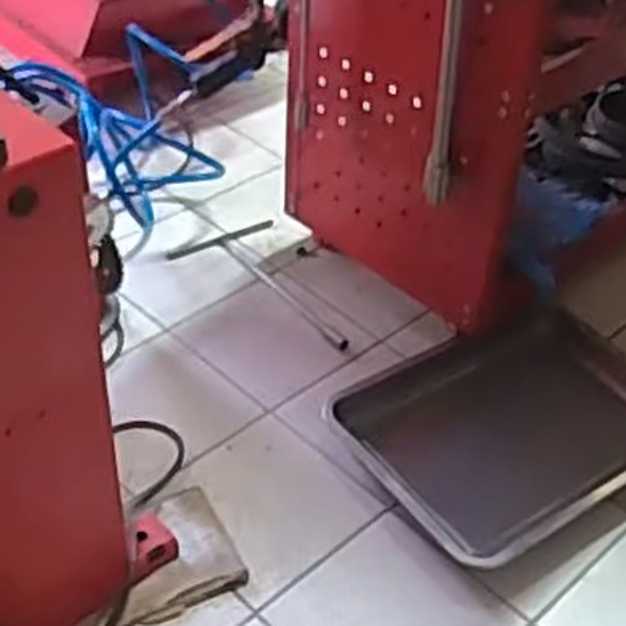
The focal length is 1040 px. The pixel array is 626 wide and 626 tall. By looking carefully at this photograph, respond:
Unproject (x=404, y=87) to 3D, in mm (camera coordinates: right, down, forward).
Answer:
(114, -280, 1288)

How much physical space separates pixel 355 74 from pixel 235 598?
0.670m

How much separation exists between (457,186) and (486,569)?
472mm

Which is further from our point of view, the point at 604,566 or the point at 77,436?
the point at 604,566

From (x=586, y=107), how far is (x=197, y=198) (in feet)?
2.235

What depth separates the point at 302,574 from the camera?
1120mm

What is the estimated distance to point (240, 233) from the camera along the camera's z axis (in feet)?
5.525

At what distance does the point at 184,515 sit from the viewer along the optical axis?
1175 mm

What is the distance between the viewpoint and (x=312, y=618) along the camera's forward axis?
42.61 inches

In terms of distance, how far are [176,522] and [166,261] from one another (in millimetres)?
526

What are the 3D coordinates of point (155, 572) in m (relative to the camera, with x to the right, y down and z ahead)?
(-0.167, 0.277, 1.113)

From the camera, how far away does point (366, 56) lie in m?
1.314

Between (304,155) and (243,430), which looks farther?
(304,155)

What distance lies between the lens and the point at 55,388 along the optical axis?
87.1cm

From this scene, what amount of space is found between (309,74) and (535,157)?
48.6 cm

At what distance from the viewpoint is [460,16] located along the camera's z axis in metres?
1.135

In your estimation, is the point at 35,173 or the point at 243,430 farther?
the point at 243,430

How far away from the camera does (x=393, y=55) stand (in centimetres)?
129.0

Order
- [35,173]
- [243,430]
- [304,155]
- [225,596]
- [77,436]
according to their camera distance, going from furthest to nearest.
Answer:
[304,155] → [243,430] → [225,596] → [77,436] → [35,173]

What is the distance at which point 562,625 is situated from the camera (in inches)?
42.94

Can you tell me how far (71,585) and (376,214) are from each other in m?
0.670

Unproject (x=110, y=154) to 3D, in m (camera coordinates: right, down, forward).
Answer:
(-0.311, -0.245, 1.619)

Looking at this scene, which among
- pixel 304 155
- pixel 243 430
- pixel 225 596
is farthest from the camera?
pixel 304 155
